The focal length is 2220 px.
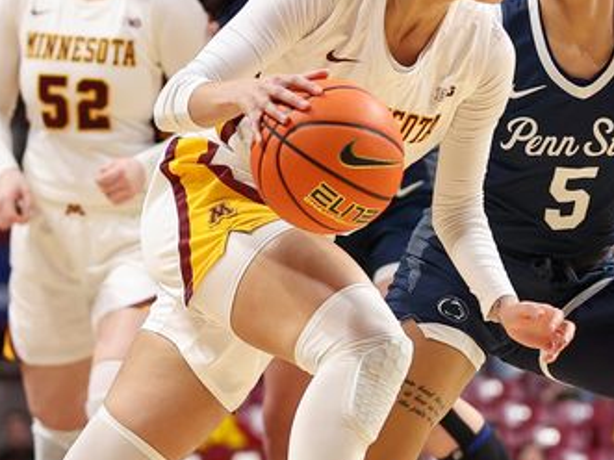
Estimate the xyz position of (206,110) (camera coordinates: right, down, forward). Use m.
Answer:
(-0.20, -0.23, 4.35)

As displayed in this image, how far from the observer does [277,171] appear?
14.3 ft

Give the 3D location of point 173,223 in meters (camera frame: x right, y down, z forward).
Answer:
(-0.29, -0.01, 4.81)

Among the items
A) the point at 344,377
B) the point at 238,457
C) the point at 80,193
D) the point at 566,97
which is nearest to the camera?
the point at 344,377

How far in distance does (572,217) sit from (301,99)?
4.98 feet

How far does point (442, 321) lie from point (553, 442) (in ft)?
32.7

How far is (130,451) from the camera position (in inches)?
184

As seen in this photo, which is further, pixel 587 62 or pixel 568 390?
pixel 568 390

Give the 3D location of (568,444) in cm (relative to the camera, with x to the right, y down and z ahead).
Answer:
(182, 149, 1537)

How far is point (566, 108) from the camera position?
5.52 m

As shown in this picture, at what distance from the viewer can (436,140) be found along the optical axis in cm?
506

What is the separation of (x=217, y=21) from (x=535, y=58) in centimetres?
134

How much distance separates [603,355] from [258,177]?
1.40m

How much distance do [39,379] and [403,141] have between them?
228 cm

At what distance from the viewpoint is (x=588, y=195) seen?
5.58 meters

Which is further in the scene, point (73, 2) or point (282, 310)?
point (73, 2)

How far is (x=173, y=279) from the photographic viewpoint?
15.7 feet

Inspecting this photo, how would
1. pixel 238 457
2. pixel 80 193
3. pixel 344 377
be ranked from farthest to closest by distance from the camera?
pixel 238 457, pixel 80 193, pixel 344 377

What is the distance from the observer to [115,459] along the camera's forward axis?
467 centimetres

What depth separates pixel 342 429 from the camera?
445 cm

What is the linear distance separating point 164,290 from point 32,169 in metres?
1.91

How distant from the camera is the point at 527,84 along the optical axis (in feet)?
18.2
